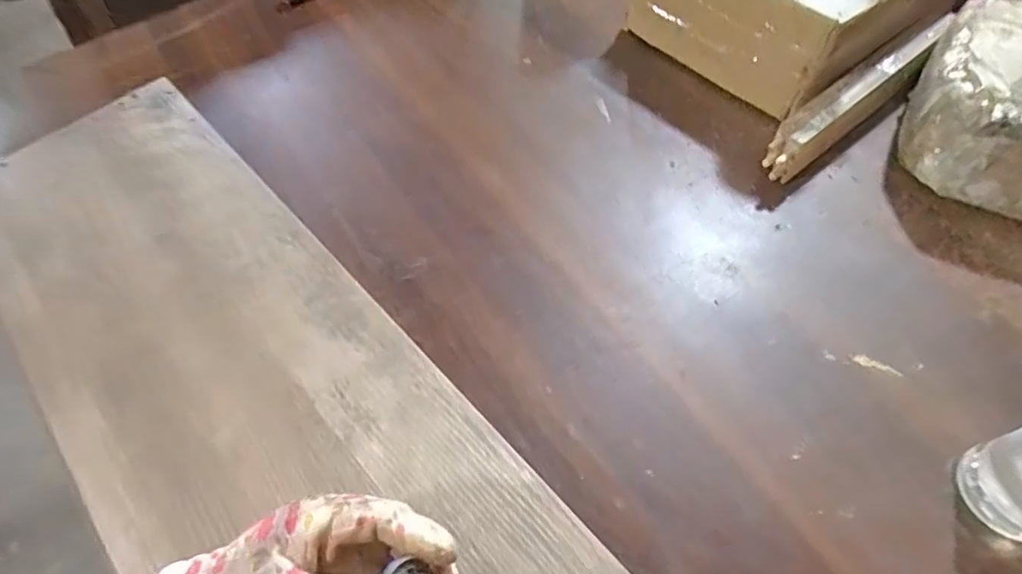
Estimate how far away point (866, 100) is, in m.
0.559
